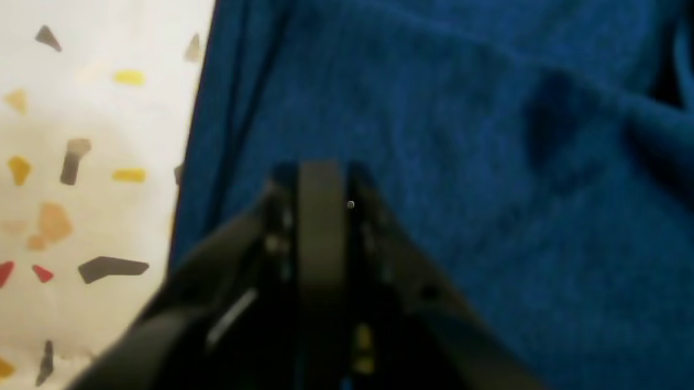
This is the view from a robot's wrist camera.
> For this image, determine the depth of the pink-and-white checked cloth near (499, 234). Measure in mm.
Pink-and-white checked cloth not visible.
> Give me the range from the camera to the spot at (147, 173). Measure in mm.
About 183 mm.
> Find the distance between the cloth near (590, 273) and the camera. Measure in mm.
About 186 mm.
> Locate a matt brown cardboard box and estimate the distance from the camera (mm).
No matt brown cardboard box in view.
